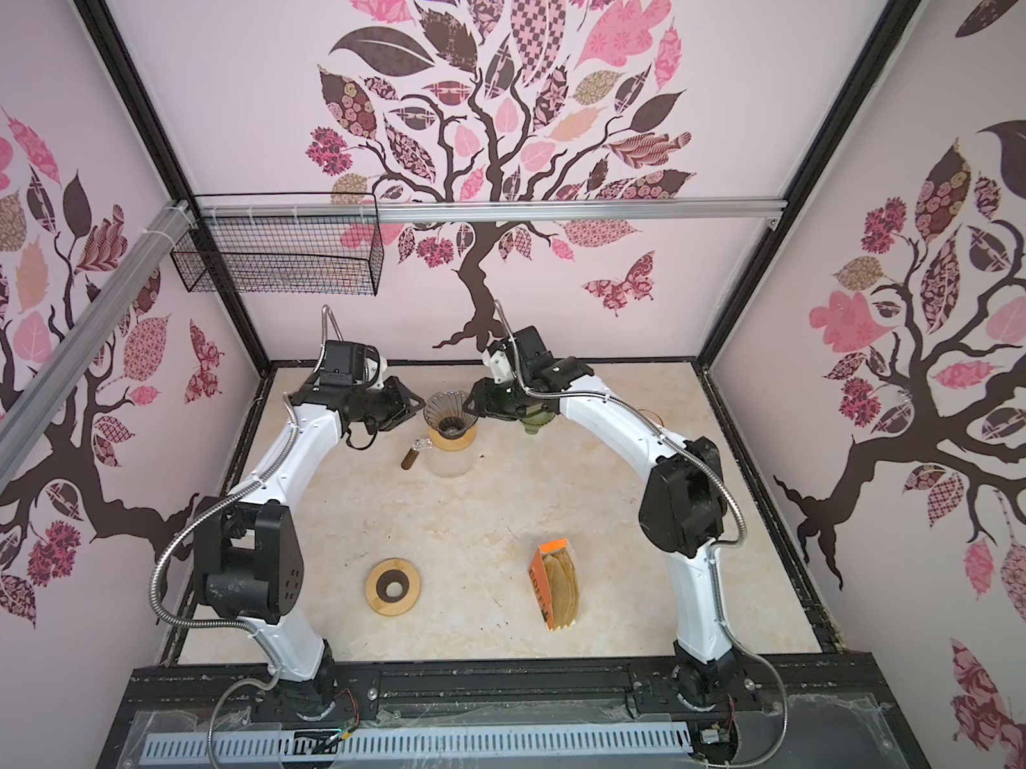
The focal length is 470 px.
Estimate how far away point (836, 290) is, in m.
0.845
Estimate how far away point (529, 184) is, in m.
0.927
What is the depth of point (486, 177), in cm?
91.4
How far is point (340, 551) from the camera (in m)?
0.913
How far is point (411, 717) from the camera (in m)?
0.733
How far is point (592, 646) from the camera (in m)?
0.804
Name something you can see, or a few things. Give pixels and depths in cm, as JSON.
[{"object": "white slotted cable duct", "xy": [668, 736], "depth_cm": 72.1}, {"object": "black wire basket", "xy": [320, 257], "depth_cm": 81.2}, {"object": "black base rail", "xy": [429, 693], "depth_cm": 76.2}]
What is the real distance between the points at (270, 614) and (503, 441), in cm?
67.5
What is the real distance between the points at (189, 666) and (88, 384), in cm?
49.0
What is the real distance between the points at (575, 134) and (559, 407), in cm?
52.5
